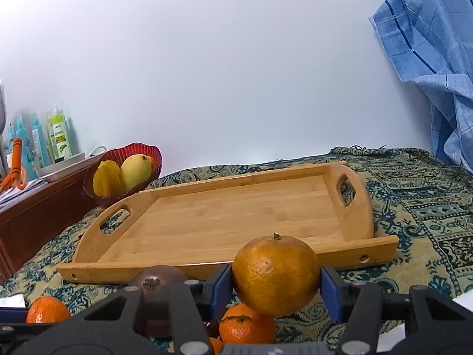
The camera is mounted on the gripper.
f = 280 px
Operator: Checking: how far is the red bowl @ (117,154) from the tray @ (193,226)? Round it.
Robot: Approximately 20 inches.
Operator: 0.7 inches wide hole, the orange @ (276,271) pass or not
(yes/no)
Robot: no
Operator: From the camera, how far is the blue checked cloth? Round it.
Robot: Approximately 19 inches.
Operator: the depth at the orange @ (276,271)? Round it.
Robot: Roughly 5 inches from the viewpoint.
